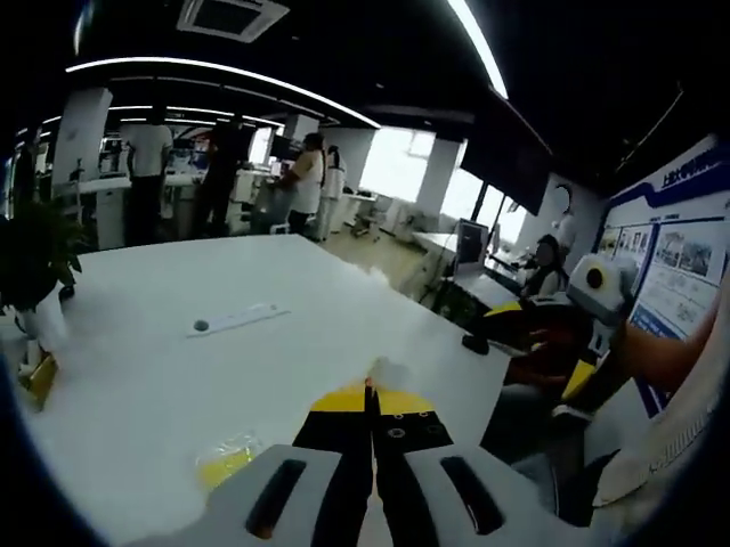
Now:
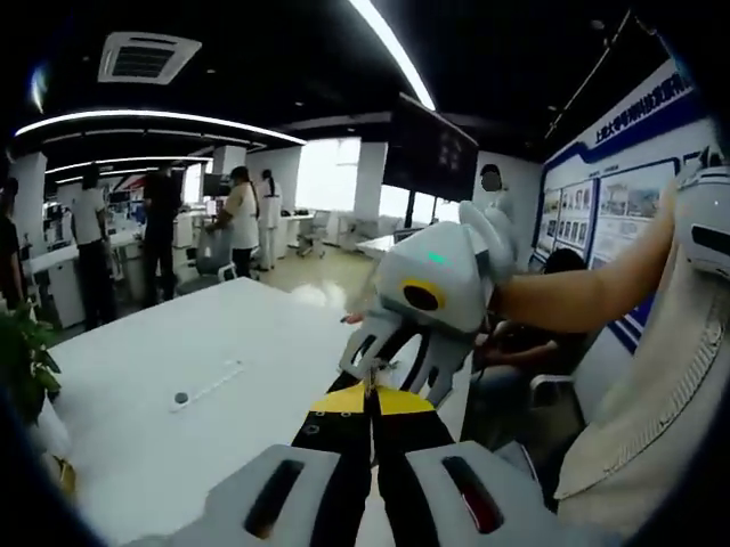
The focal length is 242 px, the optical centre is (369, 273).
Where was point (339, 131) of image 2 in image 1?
[415, 122]
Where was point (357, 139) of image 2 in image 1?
[432, 134]
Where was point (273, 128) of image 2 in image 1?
[350, 106]
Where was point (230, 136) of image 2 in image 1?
[306, 106]
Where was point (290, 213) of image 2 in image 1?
[353, 191]
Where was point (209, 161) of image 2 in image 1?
[280, 126]
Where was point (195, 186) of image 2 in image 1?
[262, 148]
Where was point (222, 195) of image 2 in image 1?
[289, 159]
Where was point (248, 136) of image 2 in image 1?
[323, 109]
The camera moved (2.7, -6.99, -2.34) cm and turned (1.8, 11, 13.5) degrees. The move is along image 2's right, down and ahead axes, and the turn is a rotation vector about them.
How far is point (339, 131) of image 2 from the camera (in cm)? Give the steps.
Same point in image 1: (415, 122)
Lens distortion: too large to triangulate
Estimated depth ≈ 476.5 cm
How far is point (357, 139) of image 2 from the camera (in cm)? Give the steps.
Same point in image 1: (432, 134)
Lens distortion: too large to triangulate
Estimated depth ≈ 491.0 cm
